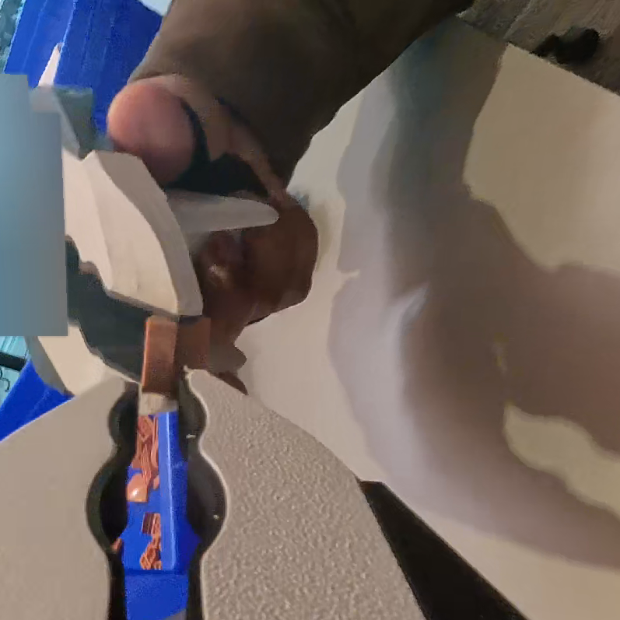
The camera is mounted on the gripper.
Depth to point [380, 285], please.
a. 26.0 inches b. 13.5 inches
b

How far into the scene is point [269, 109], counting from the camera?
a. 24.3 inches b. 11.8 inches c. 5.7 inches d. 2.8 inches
b

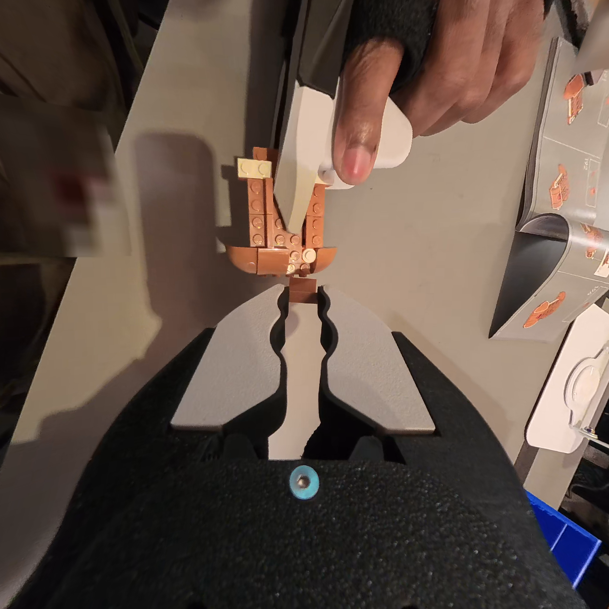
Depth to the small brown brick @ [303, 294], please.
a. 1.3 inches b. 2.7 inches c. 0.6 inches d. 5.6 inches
d

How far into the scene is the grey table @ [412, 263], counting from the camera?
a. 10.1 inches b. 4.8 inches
a

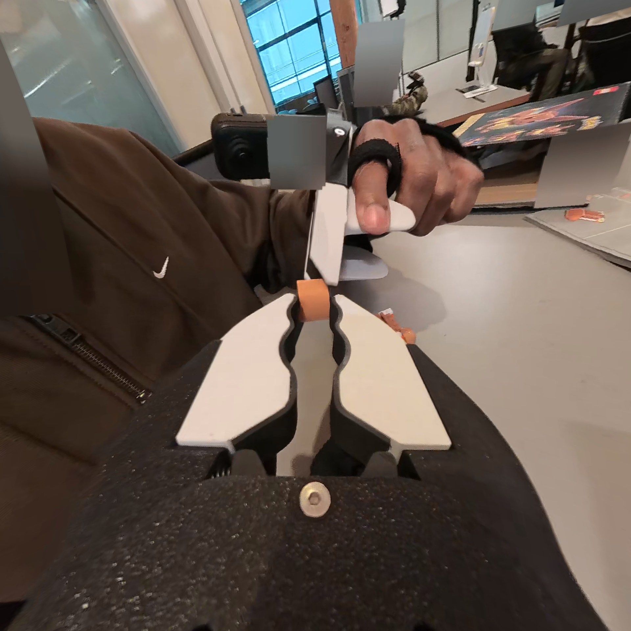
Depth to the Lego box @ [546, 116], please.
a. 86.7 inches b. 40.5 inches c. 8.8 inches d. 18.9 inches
d

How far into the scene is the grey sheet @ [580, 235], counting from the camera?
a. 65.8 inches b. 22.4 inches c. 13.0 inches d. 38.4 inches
c

